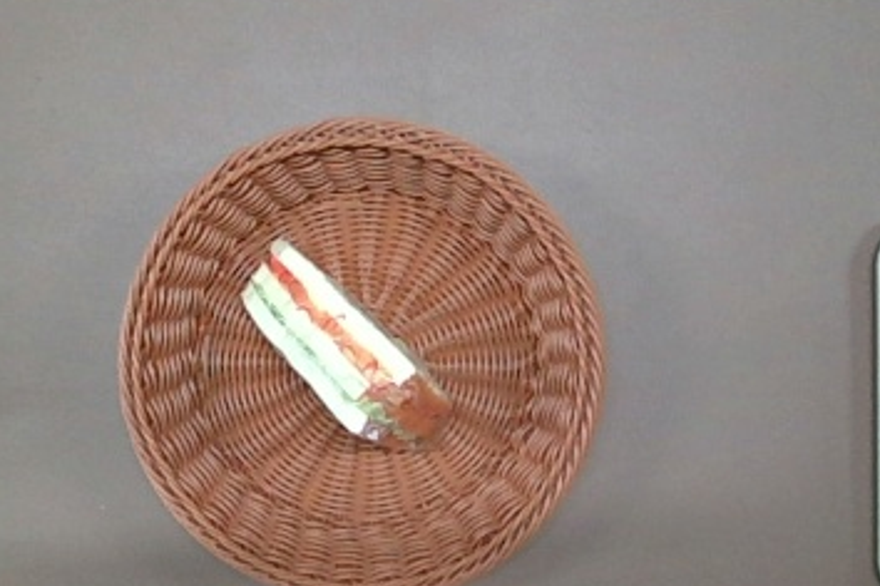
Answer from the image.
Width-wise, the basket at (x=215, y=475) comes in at 29.1 centimetres.
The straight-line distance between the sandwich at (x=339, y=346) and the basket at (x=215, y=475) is 14.5 centimetres.
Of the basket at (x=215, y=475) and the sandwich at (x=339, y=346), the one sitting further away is the basket.
